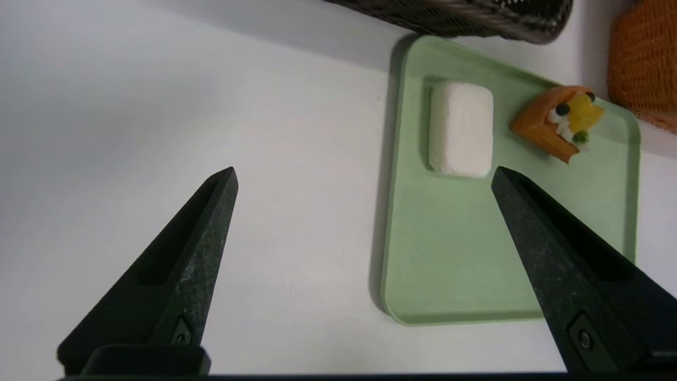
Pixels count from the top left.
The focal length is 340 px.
is the white soap-like bar at <461, 128> thinner than 3 centimeters across
Options: No | Yes
No
Work out how far the white soap-like bar at <461, 128> is from the camera's viewpoint.
Options: 30.7 centimeters | 64.2 centimeters
30.7 centimeters
Can u tell how long the white soap-like bar at <461, 128> is
Options: 37.9 centimeters | 8.6 centimeters | 4.1 centimeters | 18.1 centimeters
8.6 centimeters
